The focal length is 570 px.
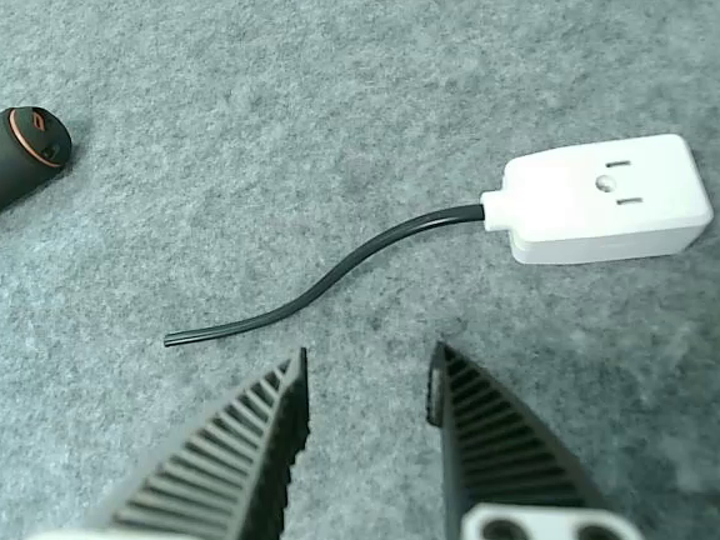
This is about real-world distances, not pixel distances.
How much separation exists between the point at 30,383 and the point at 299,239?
0.384ft

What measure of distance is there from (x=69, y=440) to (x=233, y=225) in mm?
96

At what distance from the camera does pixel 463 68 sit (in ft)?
0.719

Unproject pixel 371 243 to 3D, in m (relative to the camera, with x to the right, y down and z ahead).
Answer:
(0.004, -0.009, 0.185)

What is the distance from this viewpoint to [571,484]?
8.4cm

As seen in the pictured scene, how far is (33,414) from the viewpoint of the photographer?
0.691 feet

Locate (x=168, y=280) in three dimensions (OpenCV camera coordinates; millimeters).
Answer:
(-74, 4, 218)

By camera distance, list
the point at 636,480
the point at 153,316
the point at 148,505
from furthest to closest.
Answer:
1. the point at 153,316
2. the point at 636,480
3. the point at 148,505

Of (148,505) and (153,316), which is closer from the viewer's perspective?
(148,505)

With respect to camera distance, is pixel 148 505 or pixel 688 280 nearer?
pixel 148 505

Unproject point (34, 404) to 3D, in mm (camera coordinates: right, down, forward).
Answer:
(-122, 50, 212)

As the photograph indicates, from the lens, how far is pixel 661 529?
15.1 cm

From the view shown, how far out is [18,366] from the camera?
22.3cm

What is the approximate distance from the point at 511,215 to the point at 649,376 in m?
0.059

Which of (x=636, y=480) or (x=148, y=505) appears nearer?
(x=148, y=505)

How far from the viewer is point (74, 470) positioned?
0.196 metres

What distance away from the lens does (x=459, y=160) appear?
0.204 meters

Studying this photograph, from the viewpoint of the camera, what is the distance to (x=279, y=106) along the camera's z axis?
0.238 m

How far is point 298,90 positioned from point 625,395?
16.9cm

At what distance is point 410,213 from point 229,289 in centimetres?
7.3

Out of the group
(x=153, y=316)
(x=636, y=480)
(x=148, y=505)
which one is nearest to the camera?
(x=148, y=505)

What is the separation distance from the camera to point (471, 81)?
0.707 ft

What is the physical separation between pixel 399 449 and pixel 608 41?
161 mm
